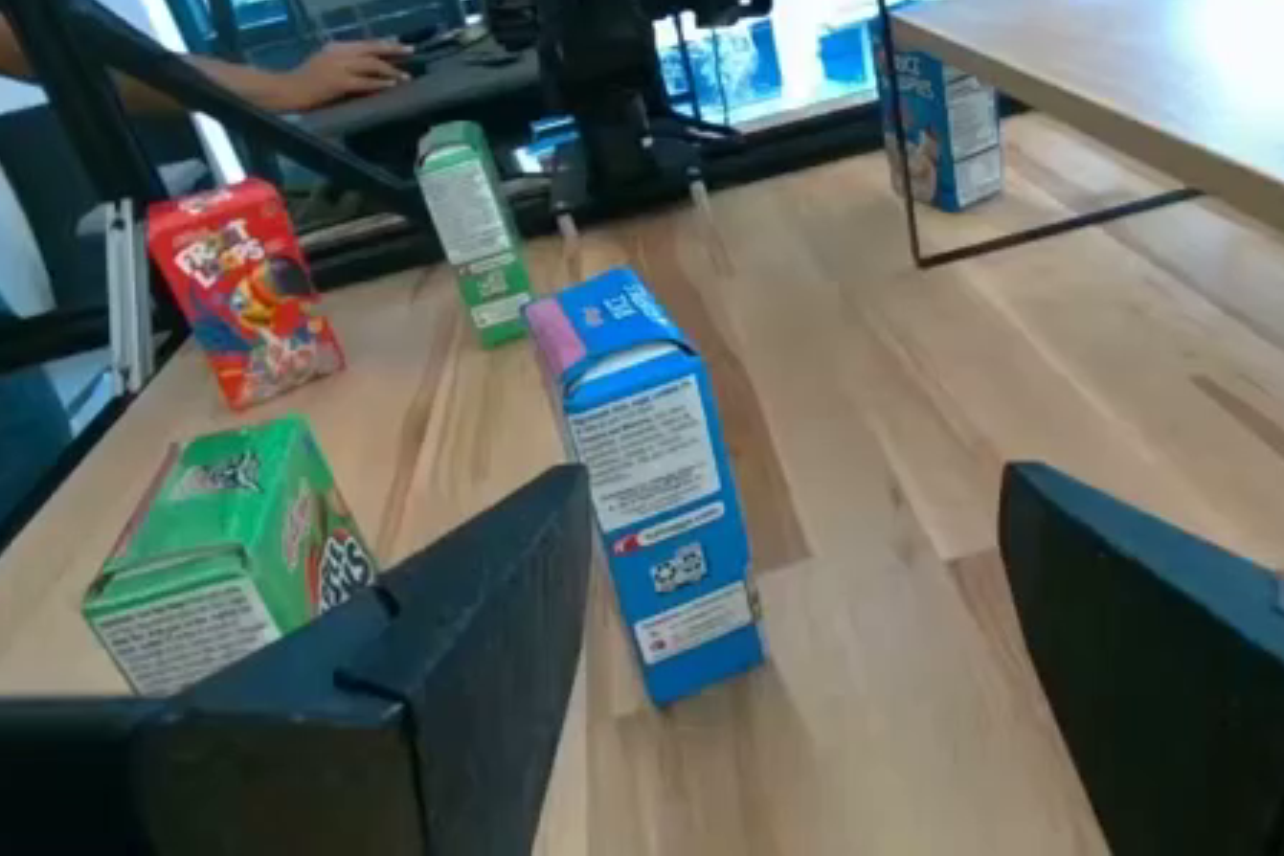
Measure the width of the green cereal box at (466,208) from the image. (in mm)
42
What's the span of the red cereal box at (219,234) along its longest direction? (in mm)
129
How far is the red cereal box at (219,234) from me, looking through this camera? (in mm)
545
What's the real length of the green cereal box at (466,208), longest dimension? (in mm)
136
